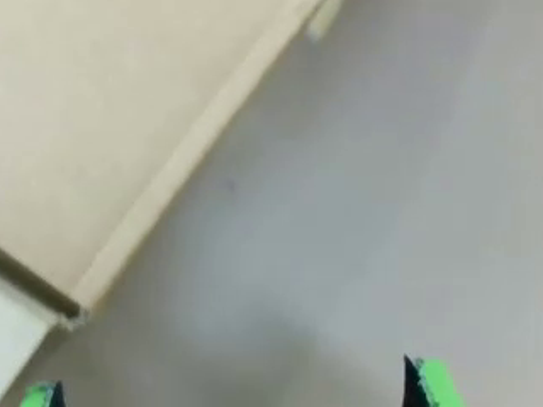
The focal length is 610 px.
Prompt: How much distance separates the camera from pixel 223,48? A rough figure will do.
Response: I'd estimate 6 inches.

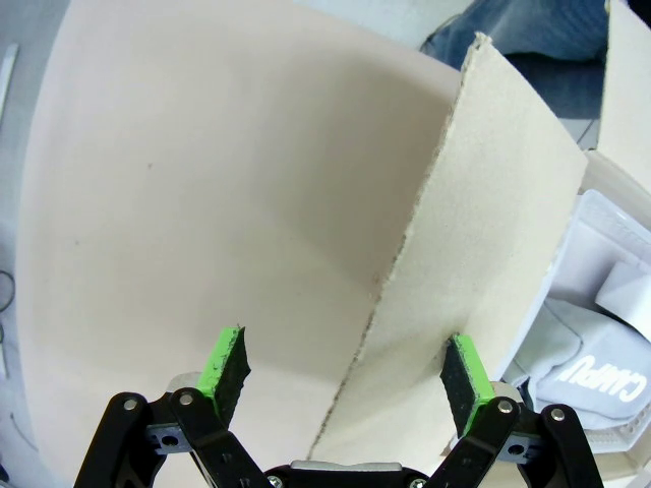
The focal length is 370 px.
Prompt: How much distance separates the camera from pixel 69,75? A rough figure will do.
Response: I'd estimate 9 inches.

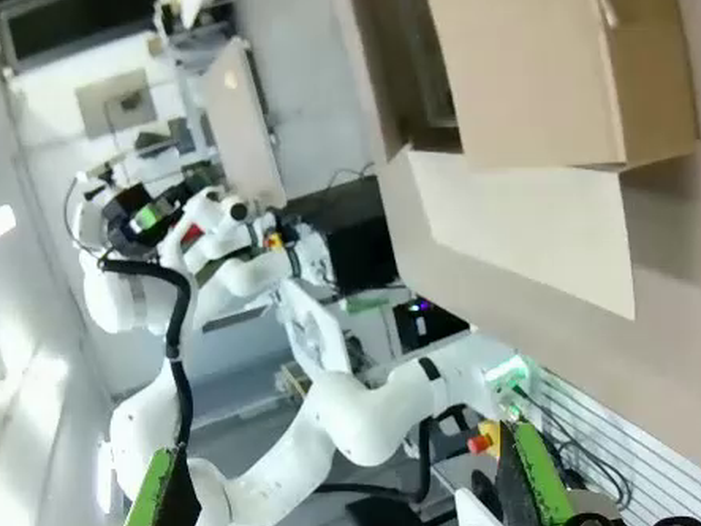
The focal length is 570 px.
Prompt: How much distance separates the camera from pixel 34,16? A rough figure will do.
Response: I'd estimate 208 inches.

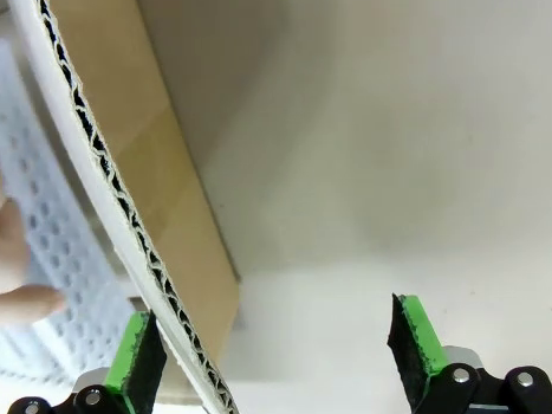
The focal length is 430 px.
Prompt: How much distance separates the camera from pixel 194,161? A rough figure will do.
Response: I'd estimate 11 inches.

